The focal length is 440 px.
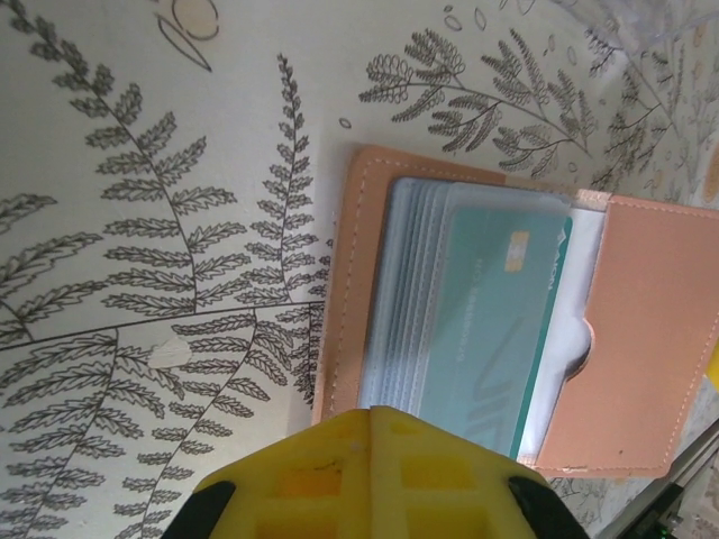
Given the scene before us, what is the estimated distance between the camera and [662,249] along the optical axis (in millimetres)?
146

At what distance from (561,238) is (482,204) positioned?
0.036m

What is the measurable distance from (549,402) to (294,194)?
0.119 metres

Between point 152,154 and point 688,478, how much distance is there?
642 millimetres

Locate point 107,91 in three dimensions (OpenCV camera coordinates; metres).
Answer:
(-0.038, -0.027, 0.065)

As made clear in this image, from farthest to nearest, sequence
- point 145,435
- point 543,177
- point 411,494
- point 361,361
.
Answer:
point 543,177 → point 361,361 → point 145,435 → point 411,494

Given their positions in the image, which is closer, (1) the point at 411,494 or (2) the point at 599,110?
(1) the point at 411,494

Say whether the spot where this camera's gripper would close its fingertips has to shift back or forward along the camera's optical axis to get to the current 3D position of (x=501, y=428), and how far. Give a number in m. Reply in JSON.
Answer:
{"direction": "forward", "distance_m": 0.038}

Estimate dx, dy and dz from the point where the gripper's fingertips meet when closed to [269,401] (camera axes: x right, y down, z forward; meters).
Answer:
(-0.023, -0.005, 0.004)

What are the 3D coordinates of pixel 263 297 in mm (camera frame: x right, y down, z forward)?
(-20, 5, 90)

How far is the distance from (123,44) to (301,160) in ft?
0.114

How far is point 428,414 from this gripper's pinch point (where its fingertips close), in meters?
0.023

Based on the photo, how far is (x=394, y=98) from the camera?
0.323ft

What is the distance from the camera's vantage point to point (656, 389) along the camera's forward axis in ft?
0.527

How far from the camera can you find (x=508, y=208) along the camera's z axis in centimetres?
10.5

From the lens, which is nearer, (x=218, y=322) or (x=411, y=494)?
(x=411, y=494)

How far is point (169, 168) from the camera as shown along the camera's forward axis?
7.3 centimetres

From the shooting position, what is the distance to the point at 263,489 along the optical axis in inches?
2.47

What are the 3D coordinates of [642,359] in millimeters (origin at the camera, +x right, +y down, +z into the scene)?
(100, 32, 156)

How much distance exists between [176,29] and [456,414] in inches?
4.17

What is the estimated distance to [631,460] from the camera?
170mm

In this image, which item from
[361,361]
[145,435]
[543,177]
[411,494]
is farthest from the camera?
[543,177]

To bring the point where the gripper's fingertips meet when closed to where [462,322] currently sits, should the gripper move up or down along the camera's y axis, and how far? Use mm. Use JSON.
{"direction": "up", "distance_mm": 21}

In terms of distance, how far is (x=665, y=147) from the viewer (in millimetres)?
208

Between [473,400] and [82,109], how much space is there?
0.108 metres

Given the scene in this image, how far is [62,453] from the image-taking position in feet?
0.239

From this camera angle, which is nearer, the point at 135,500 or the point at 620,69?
the point at 135,500
